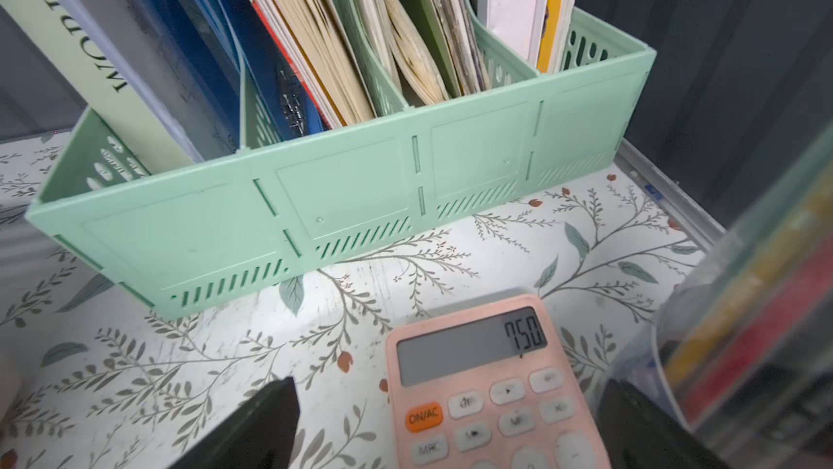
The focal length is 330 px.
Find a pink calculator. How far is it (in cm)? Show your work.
Pixel: (484, 420)
Edge pixels: (394, 420), (584, 399)
Apparent span = √((584 − 394)² + (420 − 399)²) = 191 px
Real span ≈ 9.1 cm
Depth = focal length × real span / apparent span = 330 × 9.1 / 191 = 15.7 cm
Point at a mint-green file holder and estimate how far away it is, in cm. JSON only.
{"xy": [353, 199], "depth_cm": 19.9}
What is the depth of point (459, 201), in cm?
24.1
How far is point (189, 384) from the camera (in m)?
0.177
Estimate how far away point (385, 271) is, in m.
0.225
